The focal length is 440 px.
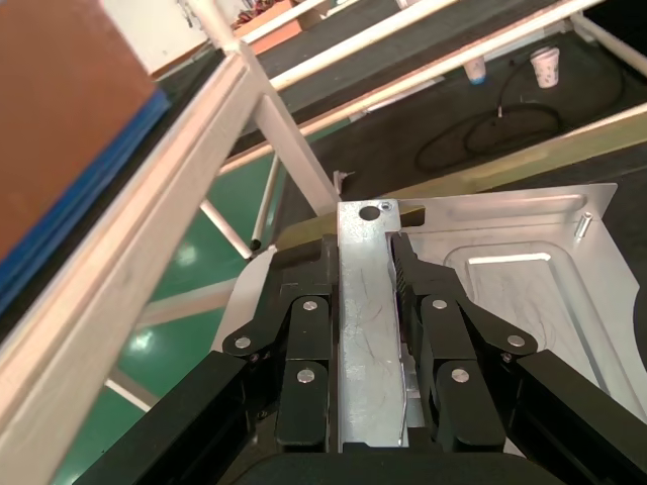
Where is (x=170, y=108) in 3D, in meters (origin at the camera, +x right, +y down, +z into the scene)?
(-0.110, -0.096, 0.320)

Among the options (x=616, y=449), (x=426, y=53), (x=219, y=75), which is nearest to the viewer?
(x=616, y=449)

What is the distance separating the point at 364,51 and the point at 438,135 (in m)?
0.376

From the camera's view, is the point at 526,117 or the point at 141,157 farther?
the point at 526,117

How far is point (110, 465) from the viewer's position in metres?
0.075

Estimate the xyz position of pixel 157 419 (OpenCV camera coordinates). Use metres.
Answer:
(-0.032, 0.034, 0.085)

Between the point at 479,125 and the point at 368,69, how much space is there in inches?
16.04

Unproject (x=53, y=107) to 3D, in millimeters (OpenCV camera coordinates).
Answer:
(-123, -62, 204)

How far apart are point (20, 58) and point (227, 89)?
0.183 m

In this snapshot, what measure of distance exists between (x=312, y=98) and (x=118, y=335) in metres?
0.694

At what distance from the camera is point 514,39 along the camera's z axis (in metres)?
0.704

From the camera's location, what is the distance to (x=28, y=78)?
0.634 ft

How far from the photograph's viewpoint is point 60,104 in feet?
0.686

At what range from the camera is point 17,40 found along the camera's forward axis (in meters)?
0.191

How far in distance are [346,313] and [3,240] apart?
0.451 feet

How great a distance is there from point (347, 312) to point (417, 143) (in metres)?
1.075

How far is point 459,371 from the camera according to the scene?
0.092 m

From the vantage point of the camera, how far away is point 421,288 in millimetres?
126

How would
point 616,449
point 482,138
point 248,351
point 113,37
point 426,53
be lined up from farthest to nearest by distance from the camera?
point 482,138
point 426,53
point 113,37
point 248,351
point 616,449

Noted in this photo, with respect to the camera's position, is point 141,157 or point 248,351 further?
point 141,157

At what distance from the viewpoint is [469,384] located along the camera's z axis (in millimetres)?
89

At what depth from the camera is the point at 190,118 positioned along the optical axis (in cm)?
31.1

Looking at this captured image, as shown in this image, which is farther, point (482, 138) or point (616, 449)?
point (482, 138)
